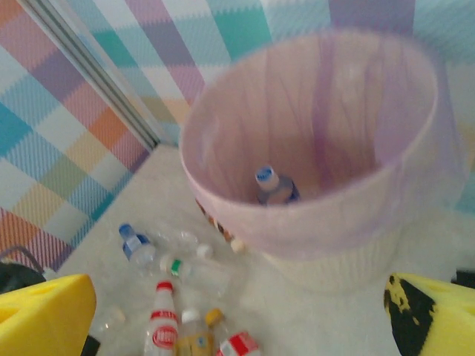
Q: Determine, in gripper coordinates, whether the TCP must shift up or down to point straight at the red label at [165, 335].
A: down
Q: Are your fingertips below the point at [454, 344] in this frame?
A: no
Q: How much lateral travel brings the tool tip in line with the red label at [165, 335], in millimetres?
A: 113mm left
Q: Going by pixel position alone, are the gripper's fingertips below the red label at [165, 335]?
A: no
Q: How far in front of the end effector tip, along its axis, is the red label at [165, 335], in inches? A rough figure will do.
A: roughly 9in
